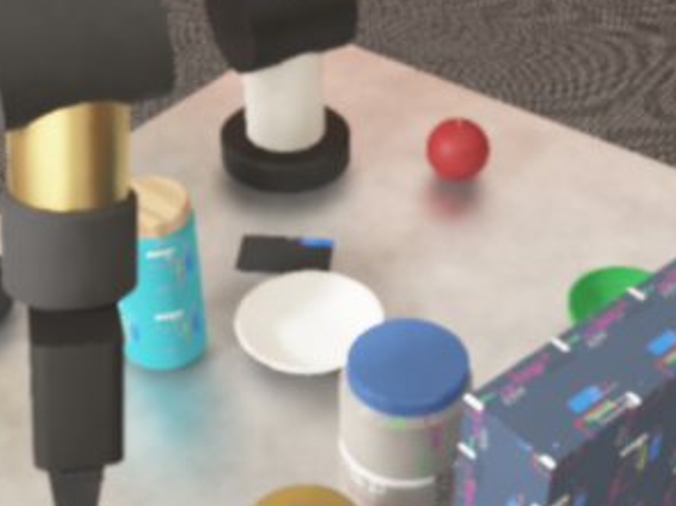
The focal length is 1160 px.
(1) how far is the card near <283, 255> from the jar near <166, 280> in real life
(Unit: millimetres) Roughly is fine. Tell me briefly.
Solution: About 196mm.
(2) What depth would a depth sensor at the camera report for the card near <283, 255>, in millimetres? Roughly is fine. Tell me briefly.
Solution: Close to 1090mm.
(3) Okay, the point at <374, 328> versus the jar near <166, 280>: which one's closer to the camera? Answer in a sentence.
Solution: The point at <374, 328> sits closer.
